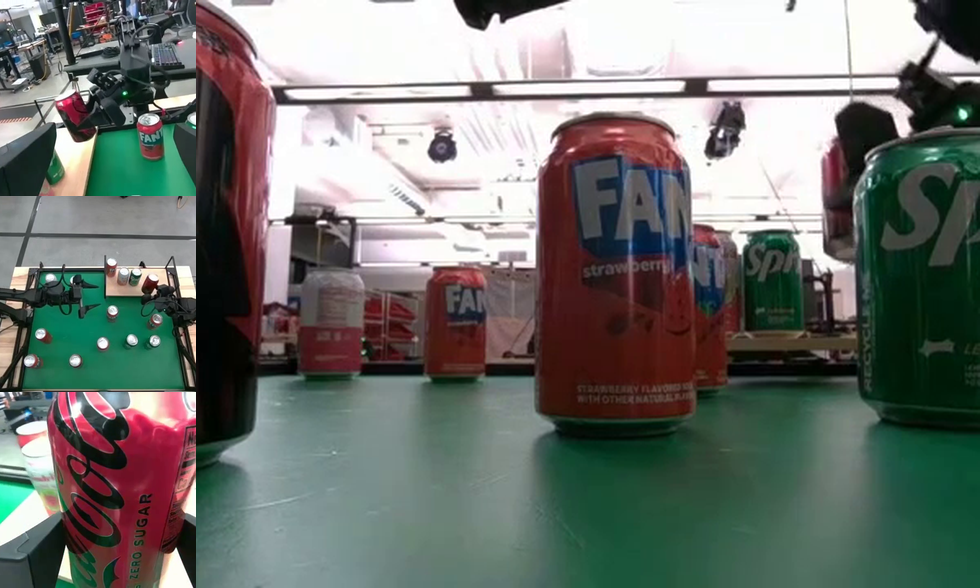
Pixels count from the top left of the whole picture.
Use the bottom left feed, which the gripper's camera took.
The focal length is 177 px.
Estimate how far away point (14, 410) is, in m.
2.921
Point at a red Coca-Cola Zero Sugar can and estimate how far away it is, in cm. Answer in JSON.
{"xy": [123, 473], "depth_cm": 5.5}
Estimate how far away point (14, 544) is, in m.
0.064
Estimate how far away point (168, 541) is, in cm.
7.5
